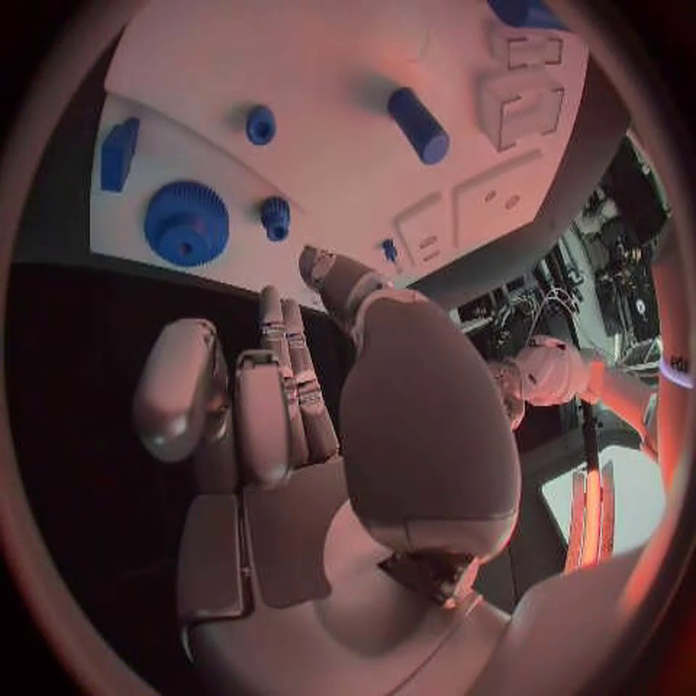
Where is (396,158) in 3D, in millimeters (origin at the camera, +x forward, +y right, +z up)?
(108, 37, 105)

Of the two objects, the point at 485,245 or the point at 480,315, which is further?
the point at 480,315

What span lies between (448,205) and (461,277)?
245 mm

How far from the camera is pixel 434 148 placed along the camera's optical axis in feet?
0.208

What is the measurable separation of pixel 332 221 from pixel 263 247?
6.5cm

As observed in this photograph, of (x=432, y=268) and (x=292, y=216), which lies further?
(x=432, y=268)

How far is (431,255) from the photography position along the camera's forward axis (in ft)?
0.792

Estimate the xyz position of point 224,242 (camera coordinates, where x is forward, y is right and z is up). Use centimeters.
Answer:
(12.0, -8.8, 6.2)

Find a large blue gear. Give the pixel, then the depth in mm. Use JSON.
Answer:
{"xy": [186, 224], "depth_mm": 87}

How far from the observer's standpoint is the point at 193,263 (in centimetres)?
11.4

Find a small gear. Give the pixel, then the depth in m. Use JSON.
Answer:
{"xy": [277, 218], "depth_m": 0.117}

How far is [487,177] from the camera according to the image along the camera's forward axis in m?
0.129

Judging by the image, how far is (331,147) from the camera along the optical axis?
9.1 centimetres

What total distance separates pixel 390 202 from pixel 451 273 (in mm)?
239

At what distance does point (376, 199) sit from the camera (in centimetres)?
14.4

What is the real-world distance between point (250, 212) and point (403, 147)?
11.3cm

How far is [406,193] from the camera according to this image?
14.3 centimetres

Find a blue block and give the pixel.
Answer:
(119, 152)

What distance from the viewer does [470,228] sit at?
0.203m

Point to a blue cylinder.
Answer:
(418, 126)

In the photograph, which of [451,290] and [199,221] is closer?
[199,221]
